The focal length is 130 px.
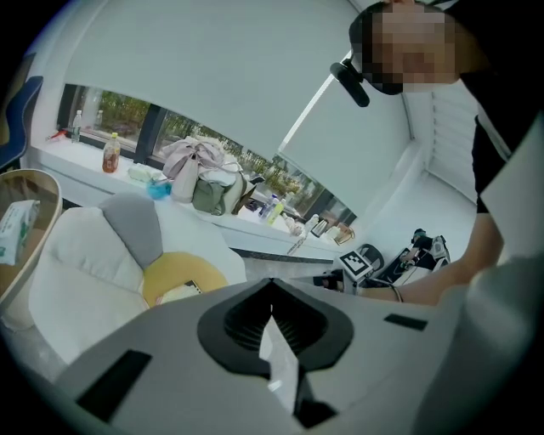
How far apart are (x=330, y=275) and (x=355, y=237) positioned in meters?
2.09

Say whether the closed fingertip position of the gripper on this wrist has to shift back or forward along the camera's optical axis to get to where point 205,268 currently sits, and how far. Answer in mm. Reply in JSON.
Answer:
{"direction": "forward", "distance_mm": 435}

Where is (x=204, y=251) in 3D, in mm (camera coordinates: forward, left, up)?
(605, 351, -178)

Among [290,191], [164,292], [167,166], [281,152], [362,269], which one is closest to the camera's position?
[362,269]

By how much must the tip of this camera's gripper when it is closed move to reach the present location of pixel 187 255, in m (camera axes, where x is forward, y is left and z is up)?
(0.437, 0.424, -0.132)

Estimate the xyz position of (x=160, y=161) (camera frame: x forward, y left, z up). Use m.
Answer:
(0.652, 0.749, 0.378)

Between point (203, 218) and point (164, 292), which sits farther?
point (203, 218)

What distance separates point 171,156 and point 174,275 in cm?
55.4

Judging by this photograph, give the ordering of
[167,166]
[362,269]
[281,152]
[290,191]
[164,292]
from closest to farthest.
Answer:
[362,269], [164,292], [167,166], [281,152], [290,191]

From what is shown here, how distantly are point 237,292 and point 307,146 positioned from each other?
1.04m

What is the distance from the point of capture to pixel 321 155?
96.9 centimetres

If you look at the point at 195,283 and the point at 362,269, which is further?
the point at 195,283

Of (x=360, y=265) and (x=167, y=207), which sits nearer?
(x=360, y=265)

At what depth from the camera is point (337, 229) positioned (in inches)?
65.23

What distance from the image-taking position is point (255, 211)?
3.361 ft

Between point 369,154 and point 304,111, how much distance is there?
944mm

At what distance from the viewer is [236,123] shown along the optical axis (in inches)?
25.13

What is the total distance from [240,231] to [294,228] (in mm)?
456

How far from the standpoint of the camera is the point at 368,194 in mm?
1569

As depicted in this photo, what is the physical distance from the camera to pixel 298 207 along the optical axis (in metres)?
1.62

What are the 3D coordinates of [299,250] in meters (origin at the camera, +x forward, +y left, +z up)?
(1.357, -0.296, -0.359)

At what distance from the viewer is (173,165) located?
1.684 ft

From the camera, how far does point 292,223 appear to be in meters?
1.16

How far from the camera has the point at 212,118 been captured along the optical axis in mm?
573

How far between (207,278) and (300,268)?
1238 millimetres

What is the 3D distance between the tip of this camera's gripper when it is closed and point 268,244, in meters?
1.01

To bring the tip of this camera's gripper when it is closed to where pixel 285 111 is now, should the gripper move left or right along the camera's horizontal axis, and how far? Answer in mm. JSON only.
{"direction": "right", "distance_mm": 73}
